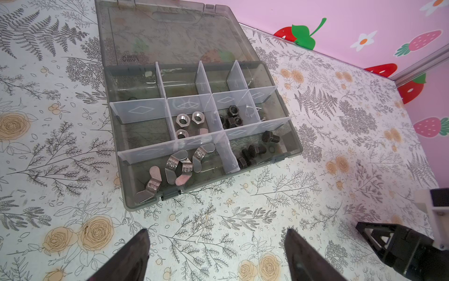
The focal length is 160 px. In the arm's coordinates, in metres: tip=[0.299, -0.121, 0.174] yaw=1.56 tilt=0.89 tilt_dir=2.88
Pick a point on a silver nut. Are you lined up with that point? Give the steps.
Silver nut: at (183, 119)
Where the gripper would land, going straight down: (187, 222)
Error right in the picture ≈ -0.021 m
Error up in the picture ≈ 0.159 m
Picture right, in the arm's axes = (cos(yaw), sin(yaw)) = (cos(1.56), sin(1.56)) = (0.011, 1.000)
Picture up, in the arm's axes = (-sin(yaw), cos(yaw)) = (-1.000, 0.011)
Move = error right · picture right + error up · picture up = -0.021 · (0.011, 1.000) + 0.159 · (-1.000, 0.011) = (-0.159, -0.019) m
Goal = tip + move = (0.299, -0.121) + (-0.159, -0.019) = (0.140, -0.140) m
Distance to move = √((-0.159)² + (-0.019)²) = 0.160 m
Lined up (within 0.02 m)? 0.160 ≥ 0.02, so no
